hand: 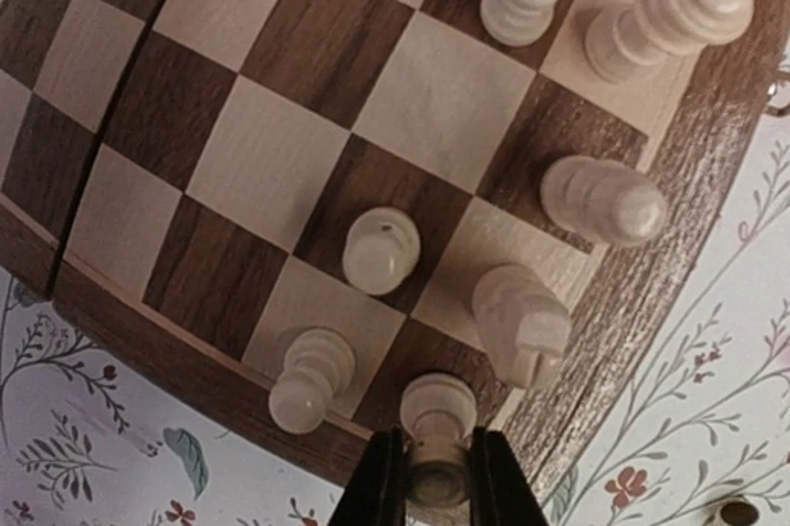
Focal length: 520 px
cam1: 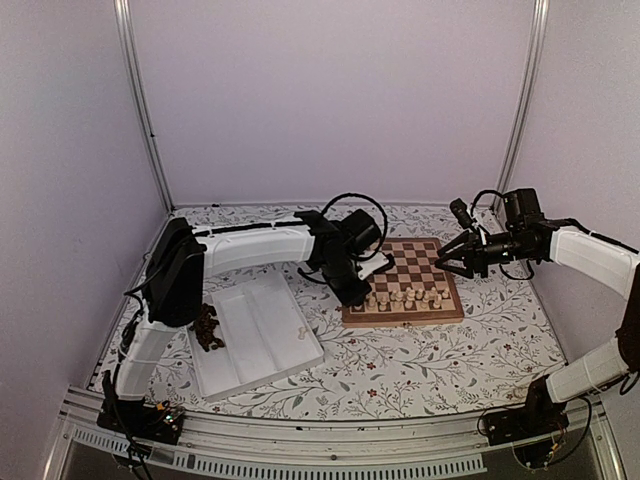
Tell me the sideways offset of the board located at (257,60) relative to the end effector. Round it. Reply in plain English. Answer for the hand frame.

The arm's lateral step to align the jaws with the board located at (257,60) is 0.04 m to the left.

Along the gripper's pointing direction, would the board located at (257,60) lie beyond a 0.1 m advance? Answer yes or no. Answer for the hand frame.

No

